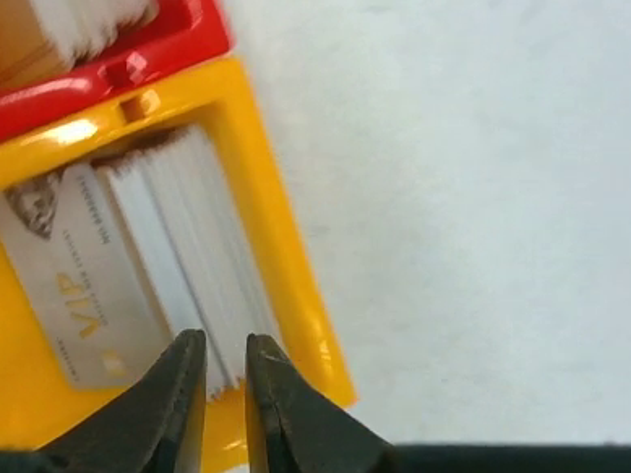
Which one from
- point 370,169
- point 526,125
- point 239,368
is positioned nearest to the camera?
point 239,368

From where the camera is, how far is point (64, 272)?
222mm

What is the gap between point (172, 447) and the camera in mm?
79

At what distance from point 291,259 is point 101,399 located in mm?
112

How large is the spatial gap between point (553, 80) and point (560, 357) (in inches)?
5.63

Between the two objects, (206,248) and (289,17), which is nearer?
(206,248)

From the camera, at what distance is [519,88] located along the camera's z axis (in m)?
0.32

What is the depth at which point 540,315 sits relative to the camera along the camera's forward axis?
34.3cm

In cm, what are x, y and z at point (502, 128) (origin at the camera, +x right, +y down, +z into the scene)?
(8.7, -5.1, 31.7)

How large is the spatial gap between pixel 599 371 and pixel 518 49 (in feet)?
0.59

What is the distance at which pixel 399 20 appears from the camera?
28.7 centimetres

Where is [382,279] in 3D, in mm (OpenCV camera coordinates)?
(30, 20, 301)

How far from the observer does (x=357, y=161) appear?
28.8 cm

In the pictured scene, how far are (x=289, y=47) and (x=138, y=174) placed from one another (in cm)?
10.5

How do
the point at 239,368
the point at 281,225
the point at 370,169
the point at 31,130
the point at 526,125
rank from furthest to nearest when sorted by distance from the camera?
1. the point at 526,125
2. the point at 370,169
3. the point at 239,368
4. the point at 281,225
5. the point at 31,130

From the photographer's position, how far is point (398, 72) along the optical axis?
0.29 m

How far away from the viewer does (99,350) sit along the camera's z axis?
0.765 feet

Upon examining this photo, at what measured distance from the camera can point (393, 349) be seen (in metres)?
0.31

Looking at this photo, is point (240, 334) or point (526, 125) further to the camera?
point (526, 125)

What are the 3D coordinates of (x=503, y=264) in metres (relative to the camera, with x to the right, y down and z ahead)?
(0.092, 0.014, 0.329)

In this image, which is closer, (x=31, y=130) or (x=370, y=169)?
(x=31, y=130)

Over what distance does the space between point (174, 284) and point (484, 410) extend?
0.666ft
